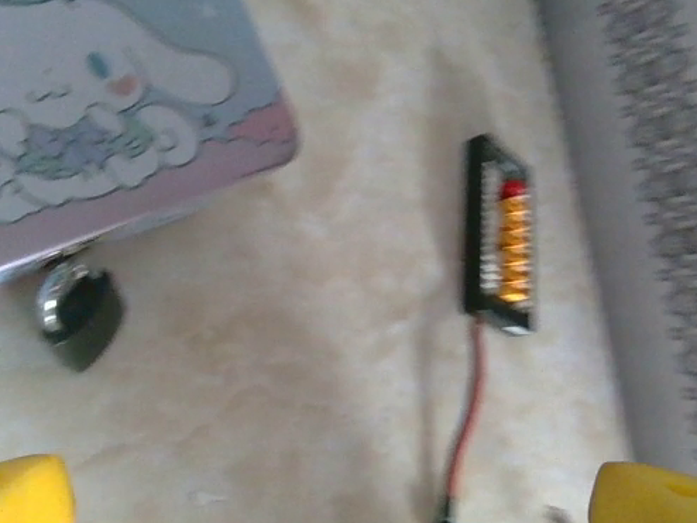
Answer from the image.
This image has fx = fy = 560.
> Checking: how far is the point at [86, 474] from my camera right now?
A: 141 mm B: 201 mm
B
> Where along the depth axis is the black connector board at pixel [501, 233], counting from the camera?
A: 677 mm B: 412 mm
B
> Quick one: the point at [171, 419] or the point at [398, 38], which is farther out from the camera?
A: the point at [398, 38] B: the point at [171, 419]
A
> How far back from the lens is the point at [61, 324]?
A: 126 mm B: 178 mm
B
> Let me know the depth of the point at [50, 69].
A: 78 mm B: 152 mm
B
